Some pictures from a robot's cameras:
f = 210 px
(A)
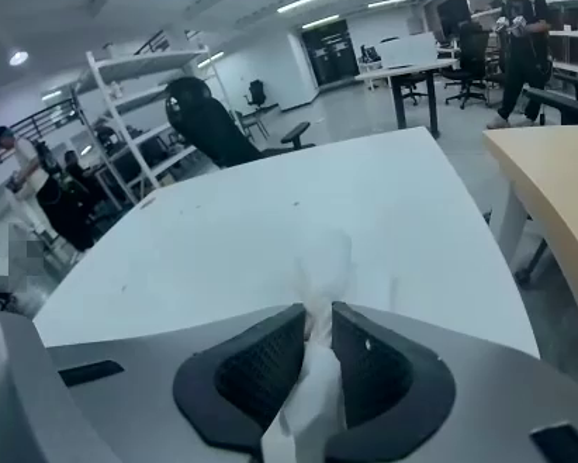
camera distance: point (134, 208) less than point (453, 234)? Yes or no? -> No.
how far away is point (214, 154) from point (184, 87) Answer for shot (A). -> Roughly 36.0 centimetres.
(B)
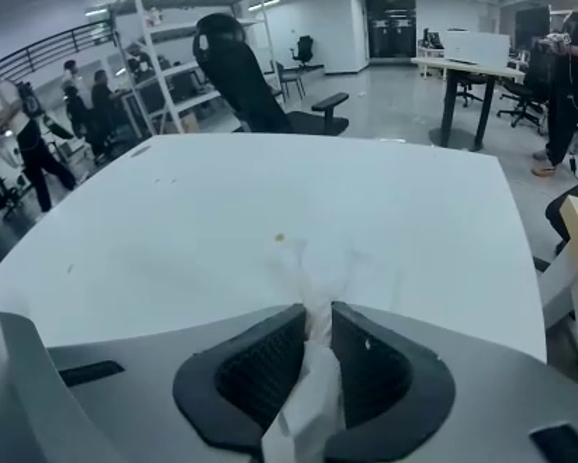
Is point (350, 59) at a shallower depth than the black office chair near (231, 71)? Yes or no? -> No.
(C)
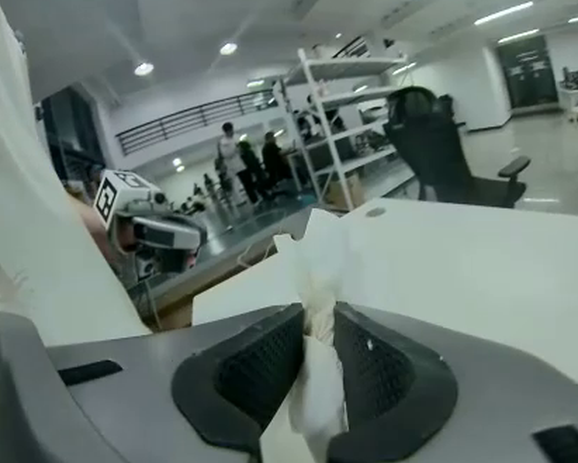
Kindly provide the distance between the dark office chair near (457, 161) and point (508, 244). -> The distance is about 64.7 centimetres.
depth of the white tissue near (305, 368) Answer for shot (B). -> Its depth is about 10.8 centimetres.
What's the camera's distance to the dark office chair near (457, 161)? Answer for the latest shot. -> About 67.7 centimetres from the camera.
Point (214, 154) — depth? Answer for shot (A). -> Around 106.1 centimetres.
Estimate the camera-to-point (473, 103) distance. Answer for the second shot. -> About 216.7 centimetres.
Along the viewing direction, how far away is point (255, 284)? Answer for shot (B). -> I'd estimate 14.7 centimetres.
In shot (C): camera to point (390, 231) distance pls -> Roughly 43.3 centimetres from the viewpoint.
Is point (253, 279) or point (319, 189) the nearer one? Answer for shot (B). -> Looks like point (253, 279).
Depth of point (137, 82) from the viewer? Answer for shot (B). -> It's 175.5 centimetres away.
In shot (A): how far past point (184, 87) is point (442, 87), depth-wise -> Point (442, 87) is farther by 207.2 centimetres.
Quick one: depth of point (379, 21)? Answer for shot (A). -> Maybe 356.0 centimetres.
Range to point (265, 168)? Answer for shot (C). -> 370.3 centimetres.
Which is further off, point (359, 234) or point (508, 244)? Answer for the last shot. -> Point (359, 234) is further.
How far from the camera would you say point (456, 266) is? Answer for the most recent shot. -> 25.9 centimetres from the camera.
